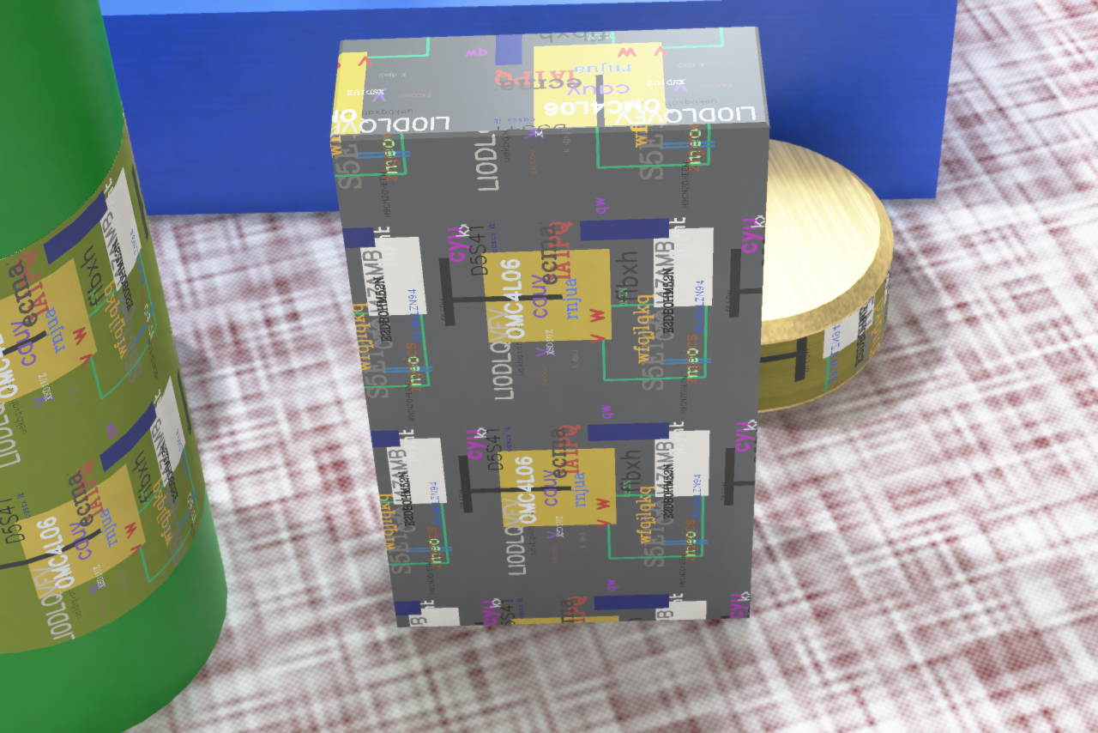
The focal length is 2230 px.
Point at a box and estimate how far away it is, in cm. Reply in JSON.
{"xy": [558, 317], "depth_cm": 48.8}
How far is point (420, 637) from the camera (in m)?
0.563
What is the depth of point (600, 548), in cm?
54.3
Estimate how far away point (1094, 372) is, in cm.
62.0
